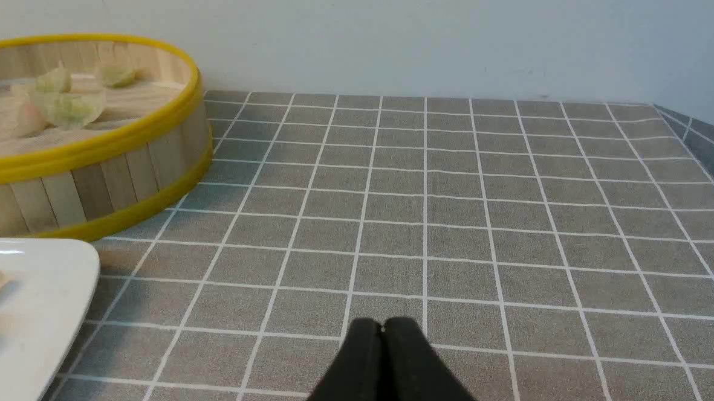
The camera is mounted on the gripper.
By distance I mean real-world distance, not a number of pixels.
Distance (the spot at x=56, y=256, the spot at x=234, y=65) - 32.0 cm.
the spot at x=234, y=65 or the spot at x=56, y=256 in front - The spot at x=56, y=256.
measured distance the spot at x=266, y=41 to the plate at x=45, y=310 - 35.9 cm.
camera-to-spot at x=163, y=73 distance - 52.8 cm.
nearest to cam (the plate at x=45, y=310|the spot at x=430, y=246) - The plate at x=45, y=310.
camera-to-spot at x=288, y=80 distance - 60.6 cm.
